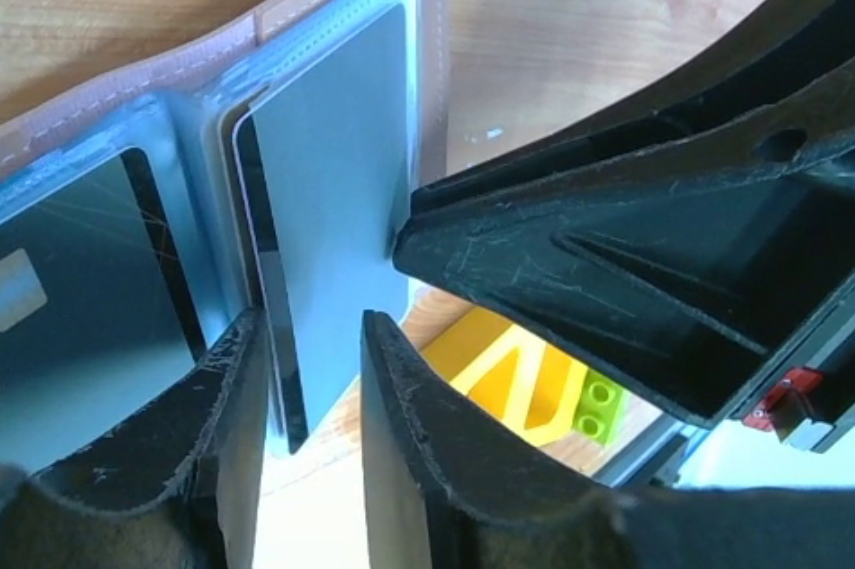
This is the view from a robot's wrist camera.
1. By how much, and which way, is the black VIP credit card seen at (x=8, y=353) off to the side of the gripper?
4.5 cm to the left
